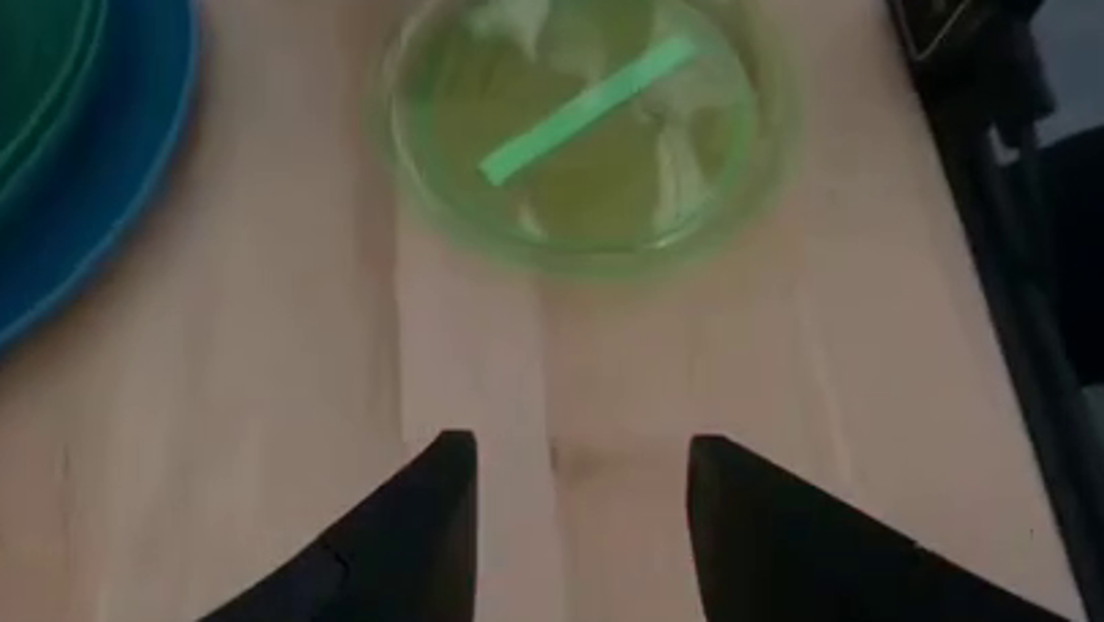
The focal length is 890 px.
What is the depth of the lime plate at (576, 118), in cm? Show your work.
Actual size ≈ 15.2 cm
Edges: (380, 100), (780, 100)
Size in the image = 780 - 380 = 400 px
Depth = focal length · actual size / size in the image = 890 · 15.2 / 400 = 33.8 cm
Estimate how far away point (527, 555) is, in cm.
26.8
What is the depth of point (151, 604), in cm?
26.2
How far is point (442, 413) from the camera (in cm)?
28.6
